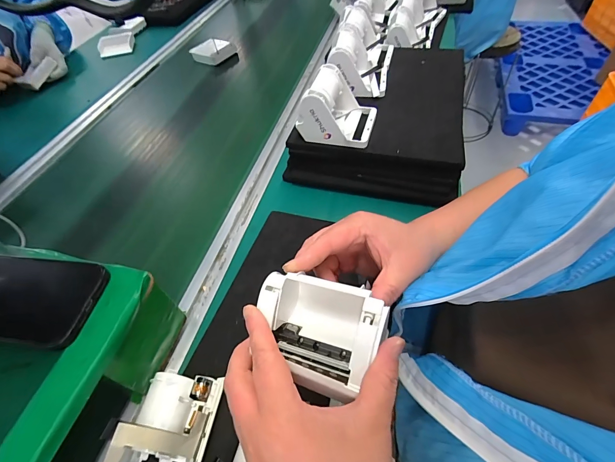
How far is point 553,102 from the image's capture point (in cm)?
169.9

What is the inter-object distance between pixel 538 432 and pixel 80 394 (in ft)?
1.01

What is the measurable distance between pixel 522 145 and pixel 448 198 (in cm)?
170.3

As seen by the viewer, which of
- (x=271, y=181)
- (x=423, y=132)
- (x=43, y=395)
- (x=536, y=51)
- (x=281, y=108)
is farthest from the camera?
(x=536, y=51)

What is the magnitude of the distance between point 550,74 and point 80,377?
2480 millimetres

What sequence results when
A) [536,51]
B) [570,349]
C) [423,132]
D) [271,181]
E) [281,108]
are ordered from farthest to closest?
[536,51] → [281,108] → [271,181] → [423,132] → [570,349]

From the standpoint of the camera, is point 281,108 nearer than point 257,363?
No

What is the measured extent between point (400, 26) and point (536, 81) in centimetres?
161.8

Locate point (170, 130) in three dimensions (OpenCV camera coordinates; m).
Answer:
(-0.298, -0.218, 0.702)

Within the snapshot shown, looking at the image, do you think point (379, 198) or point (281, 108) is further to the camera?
point (281, 108)

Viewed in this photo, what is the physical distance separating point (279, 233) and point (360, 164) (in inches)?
6.18

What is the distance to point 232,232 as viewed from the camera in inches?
18.90

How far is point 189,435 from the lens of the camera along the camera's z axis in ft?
0.92

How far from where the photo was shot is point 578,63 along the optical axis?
1929 millimetres

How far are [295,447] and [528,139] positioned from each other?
212.2 centimetres

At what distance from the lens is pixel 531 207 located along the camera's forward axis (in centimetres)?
22.9

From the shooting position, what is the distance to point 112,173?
0.70 m

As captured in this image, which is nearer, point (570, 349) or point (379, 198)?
point (570, 349)

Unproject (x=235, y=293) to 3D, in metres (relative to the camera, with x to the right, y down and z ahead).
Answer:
(-0.090, 0.078, 0.403)

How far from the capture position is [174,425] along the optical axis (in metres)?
0.28

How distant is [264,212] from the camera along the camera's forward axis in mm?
488

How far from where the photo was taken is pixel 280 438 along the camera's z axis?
17.2 centimetres

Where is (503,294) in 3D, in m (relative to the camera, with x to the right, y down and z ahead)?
(0.113, 0.037, 0.189)
